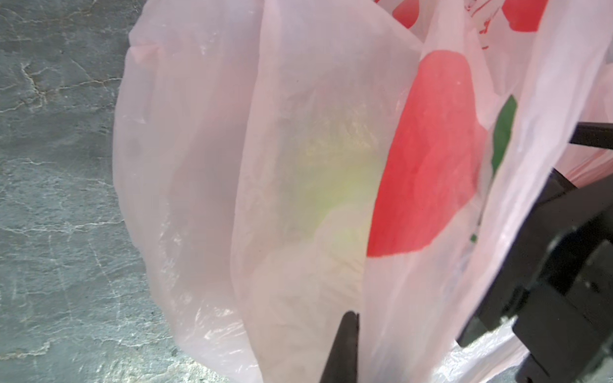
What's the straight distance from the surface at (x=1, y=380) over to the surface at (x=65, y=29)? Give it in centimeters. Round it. 16 centimetres
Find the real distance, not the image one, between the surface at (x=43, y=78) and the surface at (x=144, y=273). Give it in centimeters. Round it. 11 centimetres
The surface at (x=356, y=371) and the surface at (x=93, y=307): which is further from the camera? the surface at (x=93, y=307)
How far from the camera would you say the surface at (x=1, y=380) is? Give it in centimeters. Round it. 20 centimetres
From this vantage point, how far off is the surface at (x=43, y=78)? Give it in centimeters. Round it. 19 centimetres
